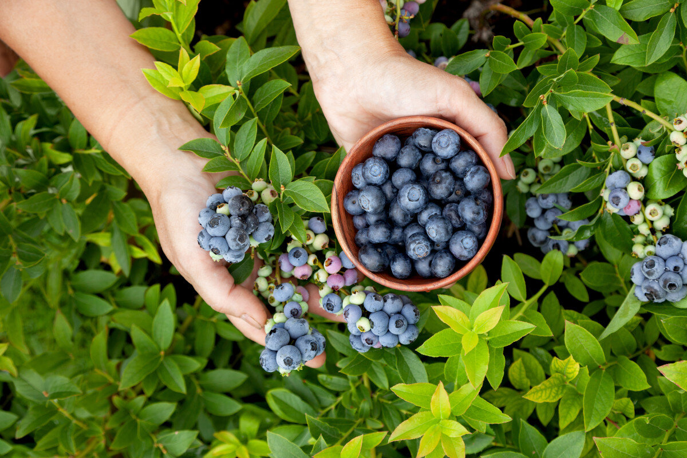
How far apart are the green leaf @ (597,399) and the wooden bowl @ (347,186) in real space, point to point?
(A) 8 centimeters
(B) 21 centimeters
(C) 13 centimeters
(B) 21 centimeters
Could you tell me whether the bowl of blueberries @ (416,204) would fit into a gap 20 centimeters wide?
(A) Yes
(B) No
(A) Yes
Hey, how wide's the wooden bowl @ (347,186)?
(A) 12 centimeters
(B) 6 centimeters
(A) 12 centimeters
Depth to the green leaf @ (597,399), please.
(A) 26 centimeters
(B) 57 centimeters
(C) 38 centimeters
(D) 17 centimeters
(C) 38 centimeters
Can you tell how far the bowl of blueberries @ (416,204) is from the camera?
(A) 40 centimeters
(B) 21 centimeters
(A) 40 centimeters
